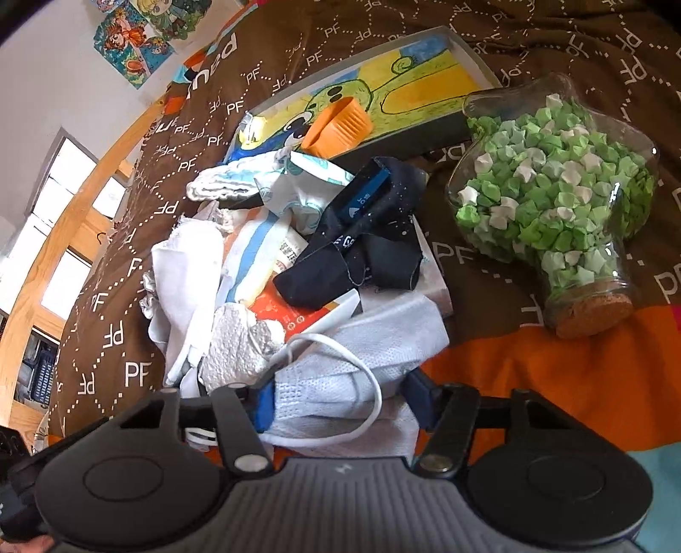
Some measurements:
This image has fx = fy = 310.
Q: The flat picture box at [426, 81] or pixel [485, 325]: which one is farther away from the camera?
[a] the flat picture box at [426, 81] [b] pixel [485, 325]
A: a
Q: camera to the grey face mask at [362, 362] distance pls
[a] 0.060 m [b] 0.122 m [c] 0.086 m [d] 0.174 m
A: b
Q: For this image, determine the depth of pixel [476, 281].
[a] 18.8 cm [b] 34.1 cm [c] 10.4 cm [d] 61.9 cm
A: a
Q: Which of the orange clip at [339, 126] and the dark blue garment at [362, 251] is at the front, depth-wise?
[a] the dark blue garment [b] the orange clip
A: a
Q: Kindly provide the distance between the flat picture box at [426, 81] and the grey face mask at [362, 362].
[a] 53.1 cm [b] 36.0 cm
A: b
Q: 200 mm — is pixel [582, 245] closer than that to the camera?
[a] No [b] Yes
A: b
